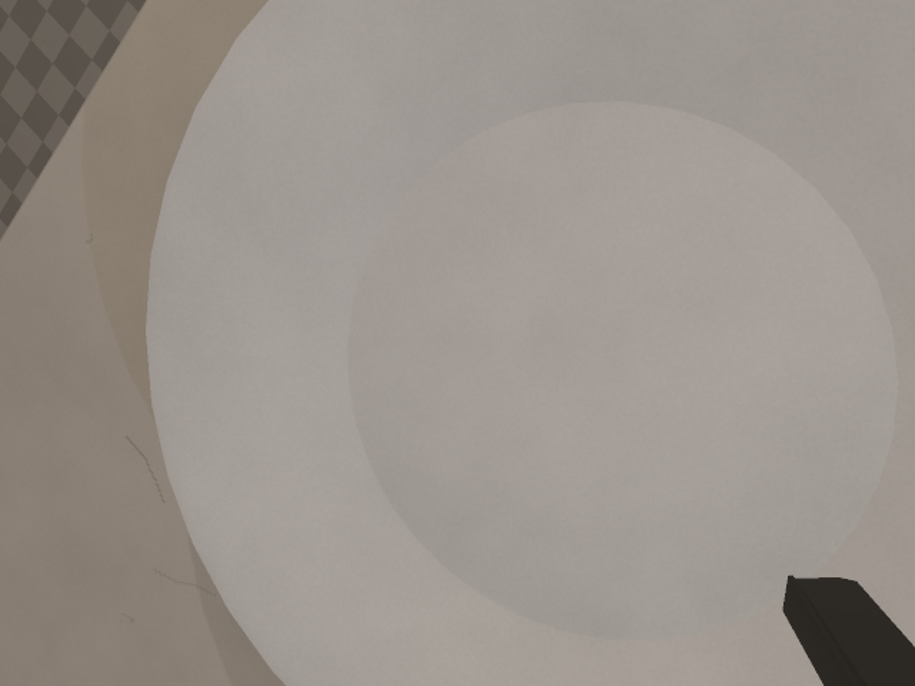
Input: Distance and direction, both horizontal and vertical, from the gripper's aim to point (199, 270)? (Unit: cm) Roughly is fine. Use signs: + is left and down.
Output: (5, -1)
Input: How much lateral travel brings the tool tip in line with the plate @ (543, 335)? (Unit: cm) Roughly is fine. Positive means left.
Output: -3
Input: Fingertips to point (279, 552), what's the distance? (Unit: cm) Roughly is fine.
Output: 11
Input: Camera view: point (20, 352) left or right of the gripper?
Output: left
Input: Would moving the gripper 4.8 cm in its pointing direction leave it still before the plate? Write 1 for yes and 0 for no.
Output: 1
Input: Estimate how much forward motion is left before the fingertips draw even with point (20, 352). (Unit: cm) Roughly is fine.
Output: 15
